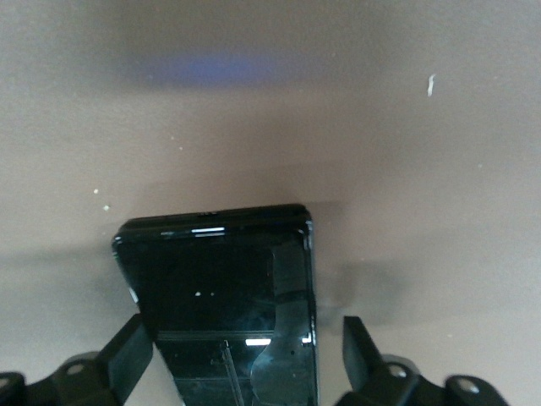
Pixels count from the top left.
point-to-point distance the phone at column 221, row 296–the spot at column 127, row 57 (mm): 87
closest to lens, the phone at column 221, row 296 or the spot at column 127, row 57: spot at column 127, row 57
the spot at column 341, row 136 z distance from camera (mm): 103
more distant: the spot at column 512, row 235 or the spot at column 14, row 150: spot at column 512, row 235
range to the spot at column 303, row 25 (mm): 86
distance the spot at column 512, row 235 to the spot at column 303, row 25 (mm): 111
